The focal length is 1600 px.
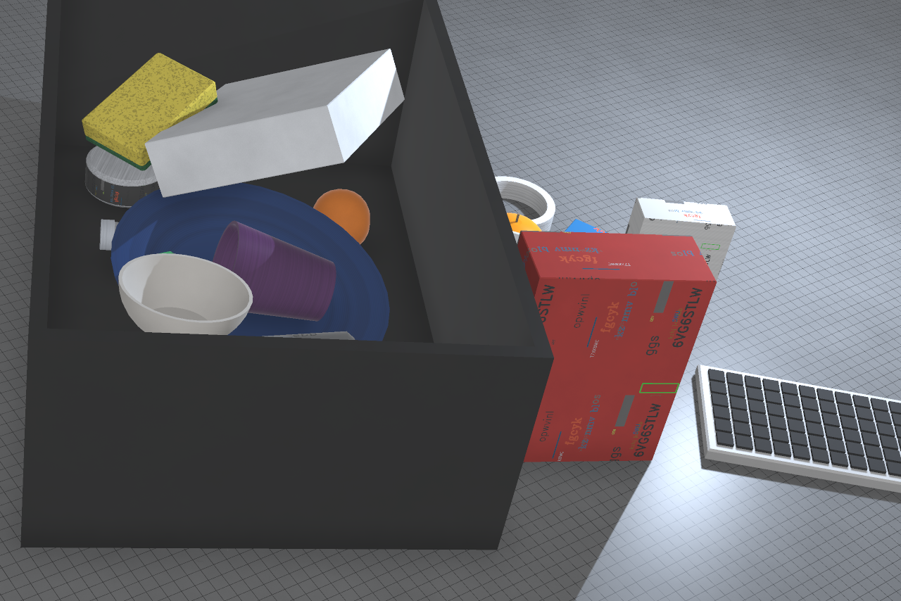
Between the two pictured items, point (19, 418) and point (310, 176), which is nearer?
point (19, 418)

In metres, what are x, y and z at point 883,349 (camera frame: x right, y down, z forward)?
(0.470, 0.053, 1.733)

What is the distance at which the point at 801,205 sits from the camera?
1937 millimetres

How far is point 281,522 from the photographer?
1.322 m

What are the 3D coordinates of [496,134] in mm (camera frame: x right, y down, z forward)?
(56, -201, 1934)

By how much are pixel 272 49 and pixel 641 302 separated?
0.552m

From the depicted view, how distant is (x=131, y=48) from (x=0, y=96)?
20.9 cm

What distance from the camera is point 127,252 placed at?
1439 millimetres

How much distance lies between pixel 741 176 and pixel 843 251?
16.8 cm

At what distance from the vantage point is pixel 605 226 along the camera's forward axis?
1820mm

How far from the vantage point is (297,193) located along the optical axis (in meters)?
1.751

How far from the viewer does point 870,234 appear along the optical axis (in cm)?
191.5

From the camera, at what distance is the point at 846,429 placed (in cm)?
158.3

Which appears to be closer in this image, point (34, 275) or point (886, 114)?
point (34, 275)

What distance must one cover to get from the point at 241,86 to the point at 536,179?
0.408 m

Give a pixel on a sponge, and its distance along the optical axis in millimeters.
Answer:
[147, 108], 1527 millimeters

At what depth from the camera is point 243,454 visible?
1266 mm

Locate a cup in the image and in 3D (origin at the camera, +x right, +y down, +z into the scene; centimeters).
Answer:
(277, 273), at (-15.3, -2.4, 141.7)

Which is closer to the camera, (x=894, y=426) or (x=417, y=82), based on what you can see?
(x=894, y=426)
